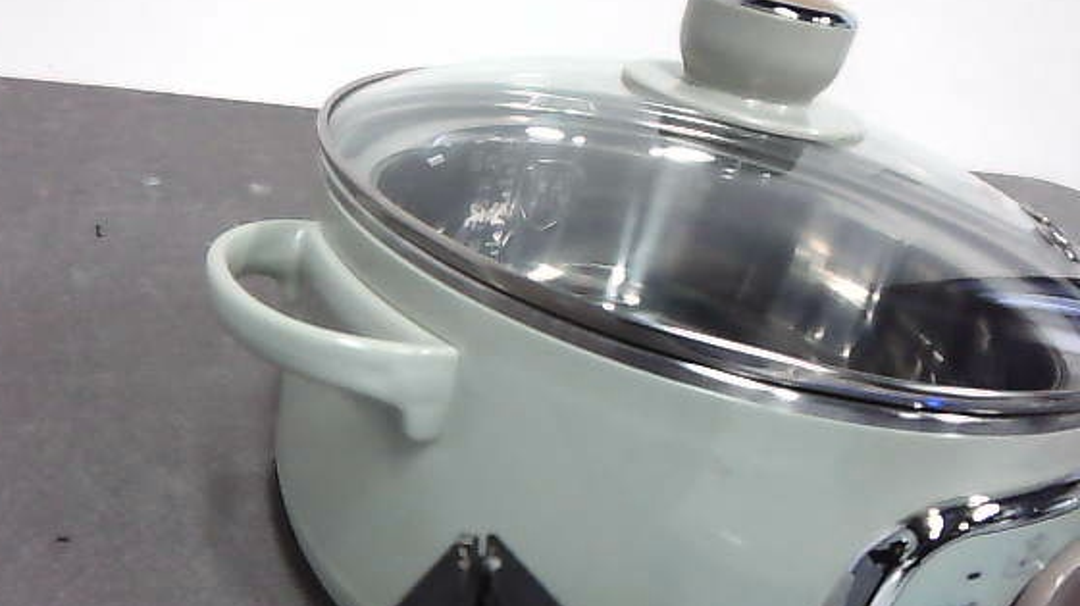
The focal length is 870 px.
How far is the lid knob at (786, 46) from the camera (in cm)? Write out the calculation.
True span ≈ 4.5 cm
Edges: (683, 18), (842, 62)
Span in the image = √((842 - 683)² + (62 - 18)²) = 165 px
Distance from the camera = focal length × true span / span in the image = 870 × 4.5 / 165 = 23.7 cm
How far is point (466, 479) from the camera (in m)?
0.210
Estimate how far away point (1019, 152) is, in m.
0.992
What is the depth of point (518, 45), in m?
0.767
